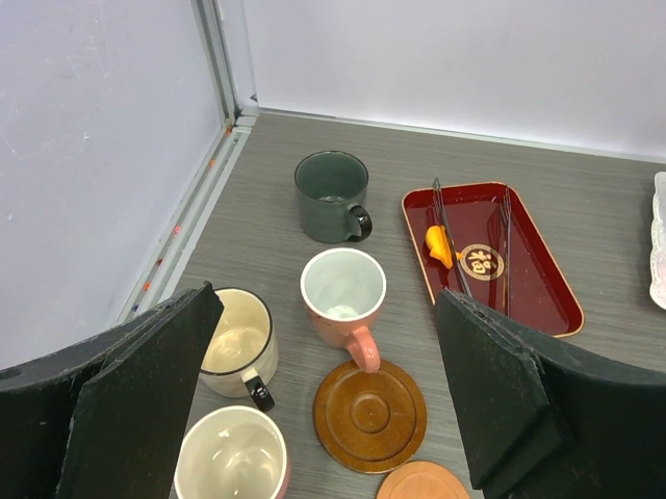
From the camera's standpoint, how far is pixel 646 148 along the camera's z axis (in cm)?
65.1

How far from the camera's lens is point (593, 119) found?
2.072 ft

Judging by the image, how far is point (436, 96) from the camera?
652 millimetres

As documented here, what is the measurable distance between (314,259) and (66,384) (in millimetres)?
335

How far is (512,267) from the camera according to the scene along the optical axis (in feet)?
1.692

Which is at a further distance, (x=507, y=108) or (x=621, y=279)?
(x=507, y=108)

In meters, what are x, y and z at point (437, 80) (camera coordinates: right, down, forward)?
(0.161, -0.266, 0.632)

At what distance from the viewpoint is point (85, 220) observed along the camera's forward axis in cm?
44.0

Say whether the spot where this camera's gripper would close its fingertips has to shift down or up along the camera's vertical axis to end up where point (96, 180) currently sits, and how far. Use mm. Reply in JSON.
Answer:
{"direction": "up", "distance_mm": 97}

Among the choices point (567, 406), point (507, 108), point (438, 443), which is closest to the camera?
point (567, 406)

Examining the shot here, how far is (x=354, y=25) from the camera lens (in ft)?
1.935

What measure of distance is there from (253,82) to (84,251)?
1.327 feet

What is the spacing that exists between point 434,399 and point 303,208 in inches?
10.37

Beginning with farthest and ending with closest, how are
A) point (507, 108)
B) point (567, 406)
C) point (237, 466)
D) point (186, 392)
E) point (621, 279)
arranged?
1. point (507, 108)
2. point (621, 279)
3. point (237, 466)
4. point (186, 392)
5. point (567, 406)

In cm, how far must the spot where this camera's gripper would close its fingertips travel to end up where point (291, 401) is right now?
30.7

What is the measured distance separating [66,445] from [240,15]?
672 mm

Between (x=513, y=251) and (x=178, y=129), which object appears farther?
(x=178, y=129)

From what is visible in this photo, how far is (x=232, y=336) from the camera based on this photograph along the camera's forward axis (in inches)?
17.41

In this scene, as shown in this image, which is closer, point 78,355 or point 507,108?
point 78,355

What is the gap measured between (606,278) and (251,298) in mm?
437

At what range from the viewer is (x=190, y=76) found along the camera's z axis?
60.0cm

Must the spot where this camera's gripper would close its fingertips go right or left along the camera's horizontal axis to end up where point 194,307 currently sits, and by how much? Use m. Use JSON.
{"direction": "left", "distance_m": 0.042}

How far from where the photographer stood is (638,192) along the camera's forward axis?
59.5 centimetres

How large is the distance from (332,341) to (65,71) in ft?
1.207

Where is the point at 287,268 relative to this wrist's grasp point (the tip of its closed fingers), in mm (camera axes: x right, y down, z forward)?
(-55, 3, 367)

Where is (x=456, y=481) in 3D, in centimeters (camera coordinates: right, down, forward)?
(11.2, 21.1, 37.1)

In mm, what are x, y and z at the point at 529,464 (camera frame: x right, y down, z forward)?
(40, 44, 84)
